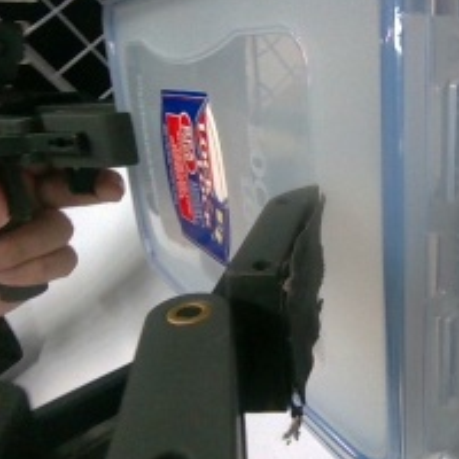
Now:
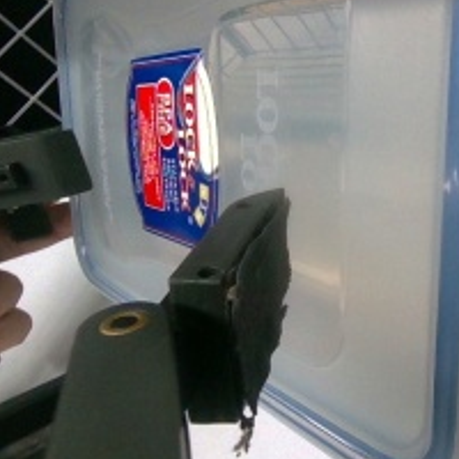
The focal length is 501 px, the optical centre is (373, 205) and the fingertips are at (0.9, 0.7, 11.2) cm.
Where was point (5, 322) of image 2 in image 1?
[55, 257]
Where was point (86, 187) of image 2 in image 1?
[132, 161]
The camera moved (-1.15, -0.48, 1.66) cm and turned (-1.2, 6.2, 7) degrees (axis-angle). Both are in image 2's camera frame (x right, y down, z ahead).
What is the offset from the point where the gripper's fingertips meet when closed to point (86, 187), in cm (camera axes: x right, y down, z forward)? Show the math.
Match in image 1: (132, 161)
Lens distortion: too large to triangulate
Depth by eye: about 18.9 cm
Right of the camera = (x - centre x) * depth / focal length = (86 - 373) * 18.9 / 501 = -10.8 cm
Down from the camera = (y - centre y) * depth / focal length = (187 - 205) * 18.9 / 501 = -0.7 cm
Offset = (right, down, depth) - fingertips = (-10.8, -0.7, 18.9) - (0.9, 0.7, 11.2) = (-11.7, -1.4, 7.7) cm
Between the fingers? no
